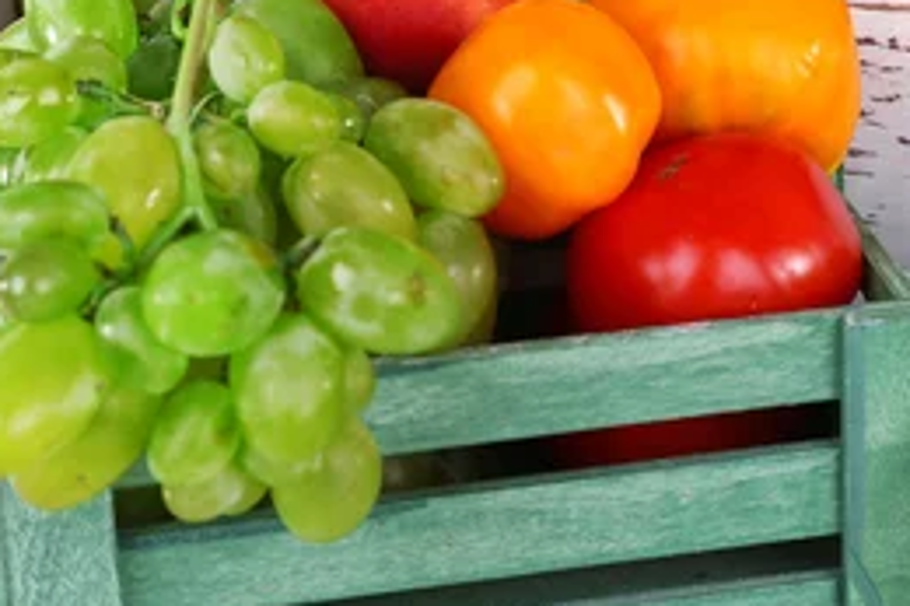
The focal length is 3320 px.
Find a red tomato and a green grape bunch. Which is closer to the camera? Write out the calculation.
Red tomato: pixel (715, 239), depth ≈ 85.1 cm
Green grape bunch: pixel (197, 239), depth ≈ 73.3 cm
Compare the depths: 73.3 < 85.1
Answer: green grape bunch
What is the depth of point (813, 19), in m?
0.919
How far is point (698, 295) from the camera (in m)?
0.847
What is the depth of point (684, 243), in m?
0.851
